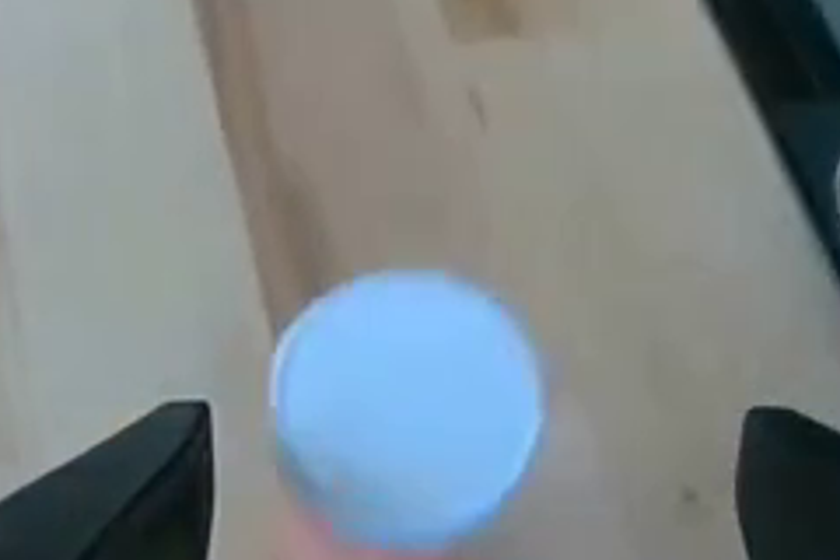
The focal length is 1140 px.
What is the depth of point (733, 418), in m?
0.179
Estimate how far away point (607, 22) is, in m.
0.212
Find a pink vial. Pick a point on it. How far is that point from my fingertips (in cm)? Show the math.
Where the fingertips would meet: at (502, 465), depth ≈ 11.0 cm
Pink vial: at (397, 439), depth ≈ 10.8 cm
Forward = object depth - fingertip depth = 10.8 - 11.0 = -0.2 cm
Right of the fingertips ≈ -1.0 cm
Down from the fingertips ≈ -0.3 cm
Total distance = √(forward² + right² + down²) = √((-0.2)² + (-1.0)² + (-0.3)²) = 1.1 cm
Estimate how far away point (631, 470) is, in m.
0.173
